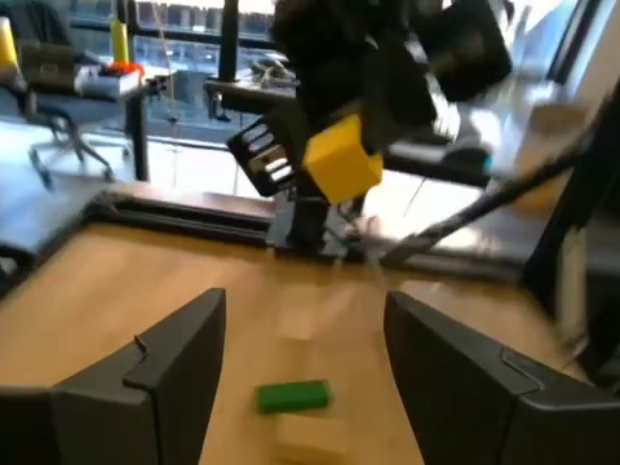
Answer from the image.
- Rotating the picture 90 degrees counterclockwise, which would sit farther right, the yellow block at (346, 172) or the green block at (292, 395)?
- The green block
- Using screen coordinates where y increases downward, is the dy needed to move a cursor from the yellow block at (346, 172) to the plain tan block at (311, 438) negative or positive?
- Positive
